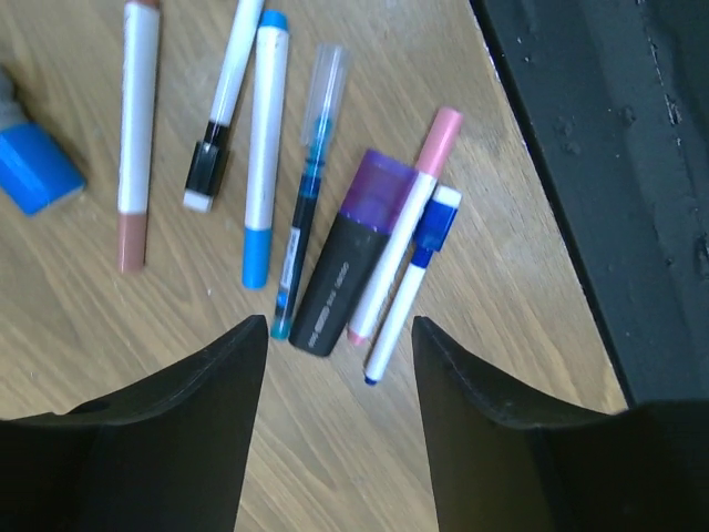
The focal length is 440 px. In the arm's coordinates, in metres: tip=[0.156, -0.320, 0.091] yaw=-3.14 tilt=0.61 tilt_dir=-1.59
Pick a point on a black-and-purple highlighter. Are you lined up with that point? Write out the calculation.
Black-and-purple highlighter: pixel (346, 266)
Where the gripper would land if it went straight down: (342, 276)
Error right in the picture ≈ 0.002 m
Error up in the picture ≈ 0.006 m
Picture right, in the arm's axes = (cos(yaw), sin(yaw)) = (cos(-3.14), sin(-3.14)) = (-1.000, -0.002)
Picture up, in the arm's axes = (-sin(yaw), cos(yaw)) = (0.002, -1.000)
Move = error right · picture right + error up · picture up = 0.002 · (-1.000, -0.002) + 0.006 · (0.002, -1.000) = (-0.002, -0.006) m
Goal = tip + move = (0.156, -0.320) + (-0.002, -0.006) = (0.154, -0.326) m
Length of the move = √((-0.002)² + (-0.006)²) = 0.006 m
Lined up (within 0.02 m)? 0.006 < 0.02, so yes
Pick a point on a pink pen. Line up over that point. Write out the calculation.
Pink pen: pixel (404, 238)
Where the gripper would land if it went straight down: (342, 276)
Error right in the picture ≈ 0.030 m
Error up in the picture ≈ 0.018 m
Picture right, in the arm's axes = (cos(yaw), sin(yaw)) = (cos(-3.14), sin(-3.14)) = (-1.000, -0.002)
Picture up, in the arm's axes = (-sin(yaw), cos(yaw)) = (0.002, -1.000)
Move = error right · picture right + error up · picture up = 0.030 · (-1.000, -0.002) + 0.018 · (0.002, -1.000) = (-0.030, -0.018) m
Goal = tip + move = (0.156, -0.320) + (-0.030, -0.018) = (0.126, -0.338) m
Length of the move = √((-0.030)² + (-0.018)²) = 0.035 m
Lined up before the move (within 0.02 m)? 0.035 ≥ 0.02, so no
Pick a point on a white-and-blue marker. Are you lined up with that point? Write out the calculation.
White-and-blue marker: pixel (412, 284)
Where the gripper would land if it went straight down: (342, 276)
Error right in the picture ≈ 0.035 m
Error up in the picture ≈ -0.005 m
Picture right, in the arm's axes = (cos(yaw), sin(yaw)) = (cos(-3.14), sin(-3.14)) = (-1.000, -0.002)
Picture up, in the arm's axes = (-sin(yaw), cos(yaw)) = (0.002, -1.000)
Move = error right · picture right + error up · picture up = 0.035 · (-1.000, -0.002) + (-0.005) · (0.002, -1.000) = (-0.035, 0.005) m
Goal = tip + move = (0.156, -0.320) + (-0.035, 0.005) = (0.121, -0.315) m
Length of the move = √((-0.035)² + 0.005²) = 0.035 m
Lined up (within 0.02 m)? 0.035 ≥ 0.02, so no
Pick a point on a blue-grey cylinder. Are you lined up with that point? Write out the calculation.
Blue-grey cylinder: pixel (34, 167)
Where the gripper would land if it went straight down: (342, 276)
Error right in the picture ≈ -0.128 m
Error up in the picture ≈ 0.052 m
Picture right, in the arm's axes = (cos(yaw), sin(yaw)) = (cos(-3.14), sin(-3.14)) = (-1.000, -0.002)
Picture up, in the arm's axes = (-sin(yaw), cos(yaw)) = (0.002, -1.000)
Move = error right · picture right + error up · picture up = -0.128 · (-1.000, -0.002) + 0.052 · (0.002, -1.000) = (0.128, -0.052) m
Goal = tip + move = (0.156, -0.320) + (0.128, -0.052) = (0.284, -0.372) m
Length of the move = √(0.128² + (-0.052)²) = 0.138 m
Lined up (within 0.02 m)? 0.138 ≥ 0.02, so no
